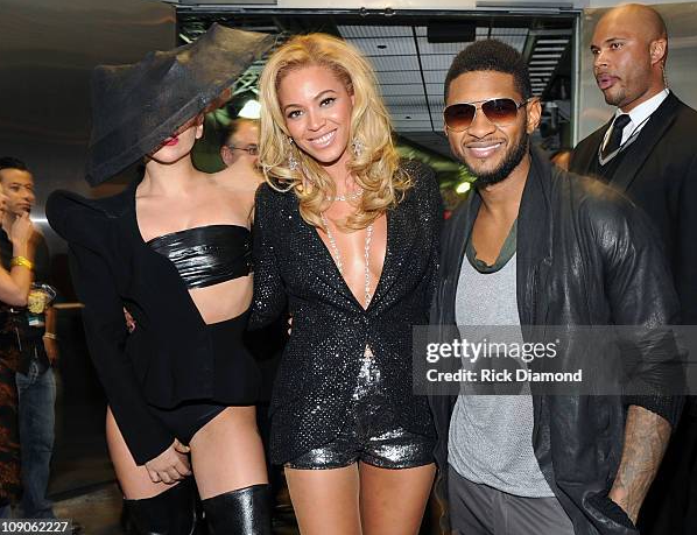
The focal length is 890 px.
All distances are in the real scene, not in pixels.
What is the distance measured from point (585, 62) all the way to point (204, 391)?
13.9ft

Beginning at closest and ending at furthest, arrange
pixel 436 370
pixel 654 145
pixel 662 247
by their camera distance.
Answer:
pixel 662 247 < pixel 436 370 < pixel 654 145

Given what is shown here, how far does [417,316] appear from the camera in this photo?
2.68 m

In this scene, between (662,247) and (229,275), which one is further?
(229,275)

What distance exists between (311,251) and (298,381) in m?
0.38

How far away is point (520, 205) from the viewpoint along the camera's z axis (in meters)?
2.23

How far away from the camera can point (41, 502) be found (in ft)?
16.5

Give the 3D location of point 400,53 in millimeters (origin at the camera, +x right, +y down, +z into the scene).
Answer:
(463, -1917, 7984)

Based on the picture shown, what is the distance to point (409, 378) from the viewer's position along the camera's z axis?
2.63 m

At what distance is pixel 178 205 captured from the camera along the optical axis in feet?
9.19

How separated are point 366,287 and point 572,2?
3975mm

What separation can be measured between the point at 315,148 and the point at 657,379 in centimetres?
120

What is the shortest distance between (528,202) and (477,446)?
2.05 feet

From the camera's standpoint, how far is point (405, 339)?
262 cm

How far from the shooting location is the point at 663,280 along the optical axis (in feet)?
6.73

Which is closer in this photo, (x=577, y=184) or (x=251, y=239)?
(x=577, y=184)

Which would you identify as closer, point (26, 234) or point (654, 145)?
point (654, 145)

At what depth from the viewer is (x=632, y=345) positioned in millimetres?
2082

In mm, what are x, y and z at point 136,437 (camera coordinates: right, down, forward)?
(-662, 533, 2794)

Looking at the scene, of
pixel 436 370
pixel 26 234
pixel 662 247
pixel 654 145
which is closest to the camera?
pixel 662 247

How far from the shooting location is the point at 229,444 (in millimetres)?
2749

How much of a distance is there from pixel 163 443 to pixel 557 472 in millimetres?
1307

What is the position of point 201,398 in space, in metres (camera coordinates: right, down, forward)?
(-0.45, 0.40, 2.74)
